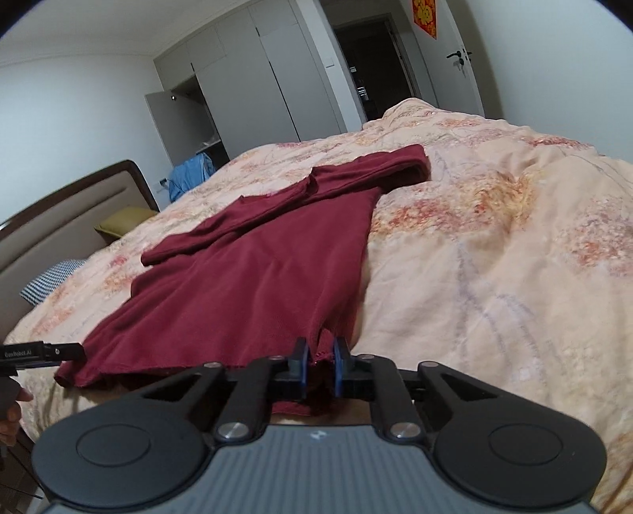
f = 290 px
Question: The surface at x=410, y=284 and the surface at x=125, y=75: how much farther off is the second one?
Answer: I'd say 72.0 inches.

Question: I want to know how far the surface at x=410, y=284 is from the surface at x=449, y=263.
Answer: Approximately 1.3 inches.

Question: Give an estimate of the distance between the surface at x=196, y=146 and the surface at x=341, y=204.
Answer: The distance is about 136.4 inches.

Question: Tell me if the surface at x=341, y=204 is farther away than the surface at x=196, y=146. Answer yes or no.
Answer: no

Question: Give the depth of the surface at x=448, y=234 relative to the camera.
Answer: The depth is 9.1 inches.

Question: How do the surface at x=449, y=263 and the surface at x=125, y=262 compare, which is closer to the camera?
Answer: The surface at x=449, y=263, by the look of it.

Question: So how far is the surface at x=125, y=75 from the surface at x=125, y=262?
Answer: Looks like 117.4 inches.

